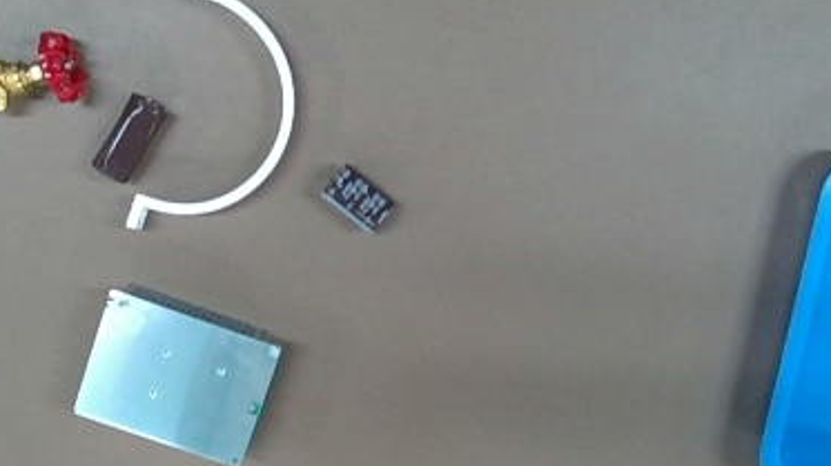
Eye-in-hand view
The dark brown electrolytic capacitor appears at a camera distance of 0.612 meters.
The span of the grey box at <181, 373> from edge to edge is 0.129 meters.
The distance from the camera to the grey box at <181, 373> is 0.628 meters.
